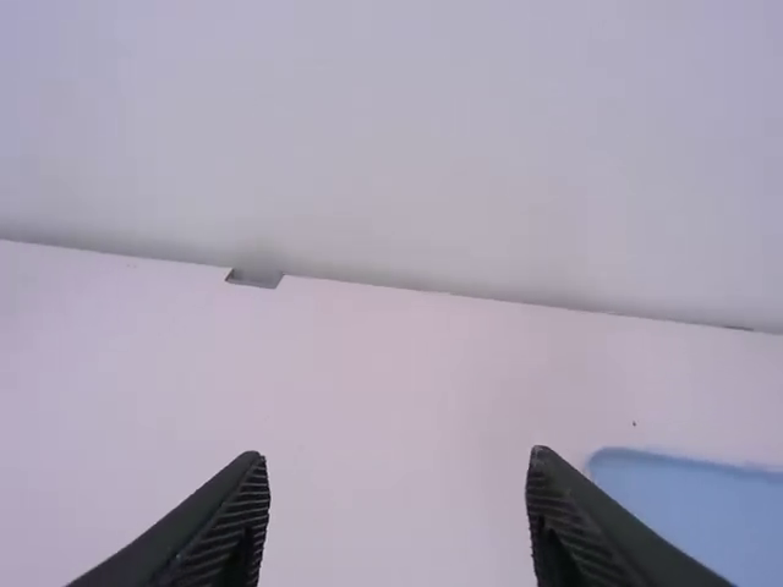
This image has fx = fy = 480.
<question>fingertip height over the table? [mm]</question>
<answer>250</answer>
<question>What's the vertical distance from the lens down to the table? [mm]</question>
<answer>334</answer>
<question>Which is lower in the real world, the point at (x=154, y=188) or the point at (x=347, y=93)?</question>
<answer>point at (x=154, y=188)</answer>
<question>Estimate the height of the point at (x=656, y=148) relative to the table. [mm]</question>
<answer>186</answer>
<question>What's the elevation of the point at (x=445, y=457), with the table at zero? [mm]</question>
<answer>0</answer>
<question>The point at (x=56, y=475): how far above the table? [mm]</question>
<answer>0</answer>
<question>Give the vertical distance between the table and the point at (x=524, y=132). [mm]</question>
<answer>187</answer>
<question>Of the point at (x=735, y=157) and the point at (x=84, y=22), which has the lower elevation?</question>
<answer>point at (x=735, y=157)</answer>
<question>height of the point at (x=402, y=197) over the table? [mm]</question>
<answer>105</answer>
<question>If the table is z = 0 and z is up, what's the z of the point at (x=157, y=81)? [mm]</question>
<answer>207</answer>
